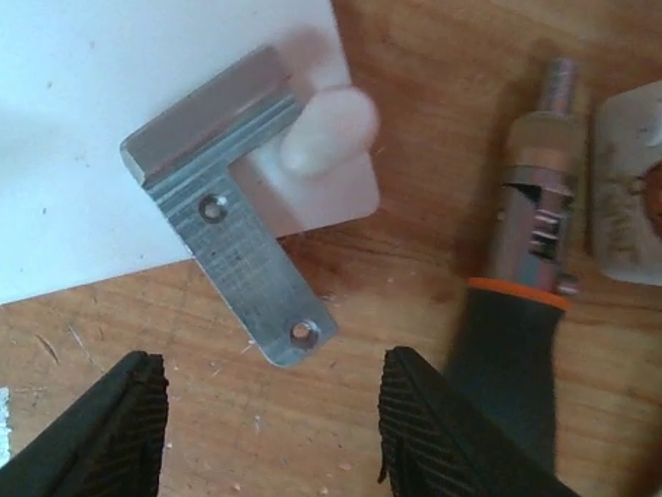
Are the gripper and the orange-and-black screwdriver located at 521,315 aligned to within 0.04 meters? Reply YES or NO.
NO
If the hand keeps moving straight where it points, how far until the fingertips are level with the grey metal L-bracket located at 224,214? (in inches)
Roughly 2.2 inches.
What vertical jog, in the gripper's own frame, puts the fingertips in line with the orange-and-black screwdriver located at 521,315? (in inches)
The TCP, moving up or down in the gripper's frame to center on the orange-and-black screwdriver located at 521,315, needs to go 1.0 inches down.
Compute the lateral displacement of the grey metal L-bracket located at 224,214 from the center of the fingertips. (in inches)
For the grey metal L-bracket located at 224,214: 0.5 inches to the left.
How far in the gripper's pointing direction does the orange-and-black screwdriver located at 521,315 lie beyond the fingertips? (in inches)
Roughly 1.9 inches.
